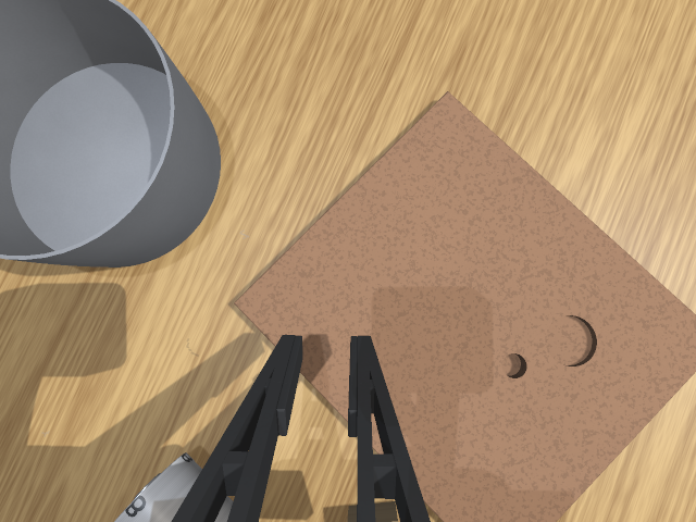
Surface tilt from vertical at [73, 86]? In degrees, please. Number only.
90
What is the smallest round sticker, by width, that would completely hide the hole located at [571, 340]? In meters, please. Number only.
0.02
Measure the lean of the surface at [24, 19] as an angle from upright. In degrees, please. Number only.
1
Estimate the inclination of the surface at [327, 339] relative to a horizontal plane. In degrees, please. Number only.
0
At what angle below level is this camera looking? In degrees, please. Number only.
83
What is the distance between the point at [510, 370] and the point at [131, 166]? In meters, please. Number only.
0.18
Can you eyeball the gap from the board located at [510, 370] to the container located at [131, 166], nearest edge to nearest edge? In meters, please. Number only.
0.04
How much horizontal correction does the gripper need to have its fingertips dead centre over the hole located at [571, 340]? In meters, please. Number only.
0.09
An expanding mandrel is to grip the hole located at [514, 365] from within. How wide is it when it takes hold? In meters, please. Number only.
0.01
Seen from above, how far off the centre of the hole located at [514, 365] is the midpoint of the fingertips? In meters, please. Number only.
0.07
